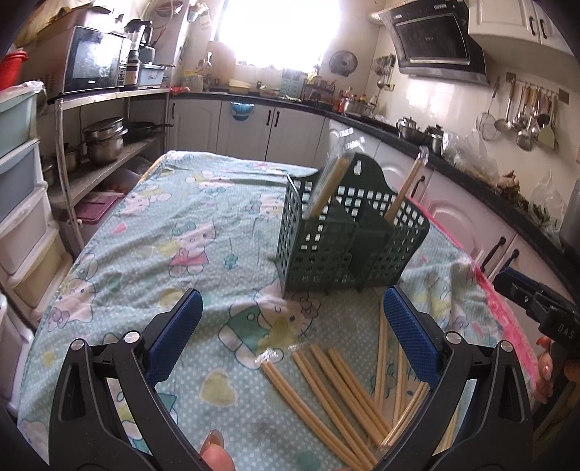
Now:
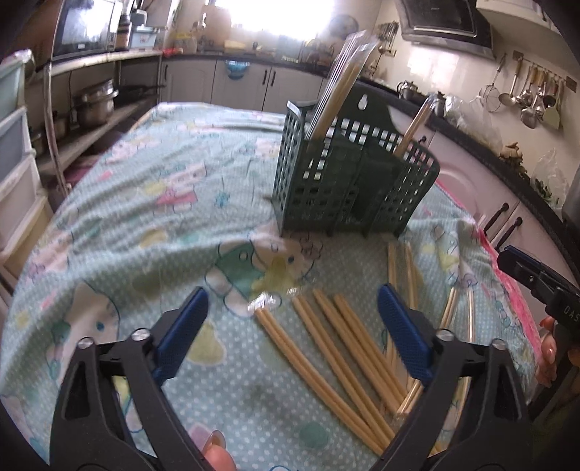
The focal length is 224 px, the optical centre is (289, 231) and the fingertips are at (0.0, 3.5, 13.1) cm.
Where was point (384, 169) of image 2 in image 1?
[376, 237]
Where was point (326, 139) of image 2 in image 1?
[321, 215]
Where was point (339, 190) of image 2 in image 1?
[334, 257]
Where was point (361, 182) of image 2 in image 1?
[354, 249]
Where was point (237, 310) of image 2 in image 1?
[246, 362]
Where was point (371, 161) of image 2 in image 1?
[363, 230]
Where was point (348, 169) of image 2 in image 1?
[342, 239]
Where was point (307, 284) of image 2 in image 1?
[305, 340]
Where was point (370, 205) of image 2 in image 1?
[364, 266]
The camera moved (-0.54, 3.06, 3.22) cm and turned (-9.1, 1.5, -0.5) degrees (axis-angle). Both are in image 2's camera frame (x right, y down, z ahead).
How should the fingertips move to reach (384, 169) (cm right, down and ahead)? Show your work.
Match in image 1: (376, 237)
Lens distortion: too large to triangulate
Depth by eye ≈ 20.5 cm
Right of the camera ≈ 9.6 cm
Down from the camera ≈ -6.2 cm
From the fingertips = (right, down, depth) - fingertips = (9.6, -6.2, 20.5) - (0.0, 3.5, 13.1) = (9.6, -9.7, 7.4) cm
Would the fingertips close on that exact spot? no
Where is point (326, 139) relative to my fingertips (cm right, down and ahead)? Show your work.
Match in image 1: (321, 215)
Lens distortion: too large to triangulate
Depth by eye ≈ 17.4 cm
Right of the camera ≈ 3.1 cm
Down from the camera ≈ -7.7 cm
From the fingertips = (right, down, depth) - fingertips = (3.1, -7.7, 17.4) - (0.0, 3.5, 13.1) = (3.1, -11.2, 4.3) cm
Would the fingertips close on that exact spot? no
